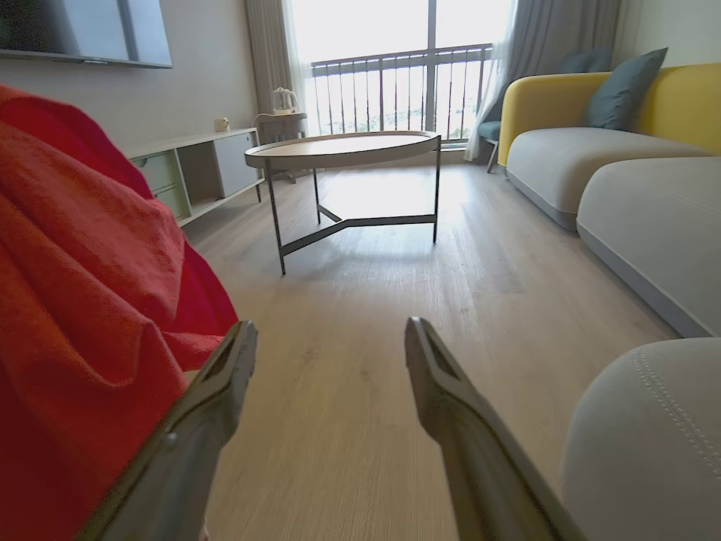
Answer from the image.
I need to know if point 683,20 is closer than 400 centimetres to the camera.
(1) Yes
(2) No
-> (1) Yes
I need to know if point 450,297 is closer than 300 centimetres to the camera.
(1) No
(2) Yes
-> (2) Yes
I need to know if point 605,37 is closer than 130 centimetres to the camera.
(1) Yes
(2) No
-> (2) No
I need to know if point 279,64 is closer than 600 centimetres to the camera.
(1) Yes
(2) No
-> (1) Yes
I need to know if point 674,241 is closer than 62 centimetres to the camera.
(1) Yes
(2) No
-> (2) No
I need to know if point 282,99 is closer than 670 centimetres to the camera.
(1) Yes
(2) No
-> (1) Yes
